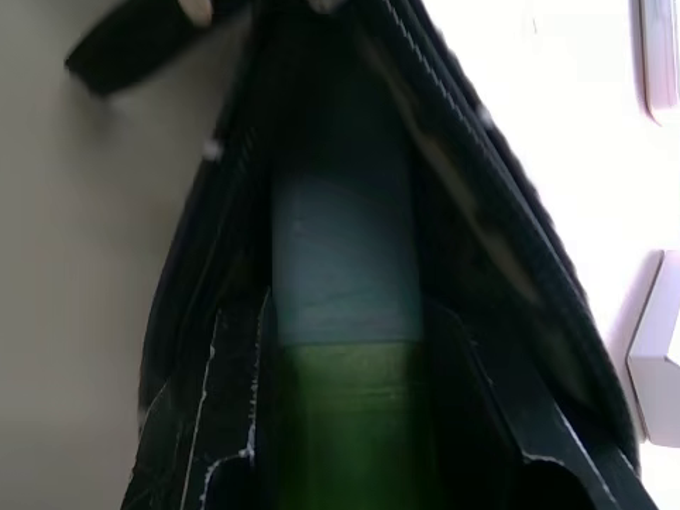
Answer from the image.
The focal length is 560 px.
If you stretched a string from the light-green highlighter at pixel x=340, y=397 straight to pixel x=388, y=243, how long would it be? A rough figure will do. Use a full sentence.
Between the light-green highlighter at pixel x=340, y=397 and pixel x=388, y=243, the distance is 1 inch.

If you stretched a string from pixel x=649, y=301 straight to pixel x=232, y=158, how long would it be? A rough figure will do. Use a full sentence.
Between pixel x=649, y=301 and pixel x=232, y=158, the distance is 17 inches.

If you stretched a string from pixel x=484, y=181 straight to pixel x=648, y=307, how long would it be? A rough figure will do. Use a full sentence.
Between pixel x=484, y=181 and pixel x=648, y=307, the distance is 16 inches.

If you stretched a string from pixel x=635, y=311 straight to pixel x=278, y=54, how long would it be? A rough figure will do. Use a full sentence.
Between pixel x=635, y=311 and pixel x=278, y=54, the distance is 16 inches.

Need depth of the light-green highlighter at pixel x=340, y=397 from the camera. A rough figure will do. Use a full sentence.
In camera coordinates, the light-green highlighter at pixel x=340, y=397 has a depth of 3 inches.

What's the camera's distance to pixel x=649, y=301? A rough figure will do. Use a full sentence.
Seen from the camera, pixel x=649, y=301 lies at a depth of 17 inches.

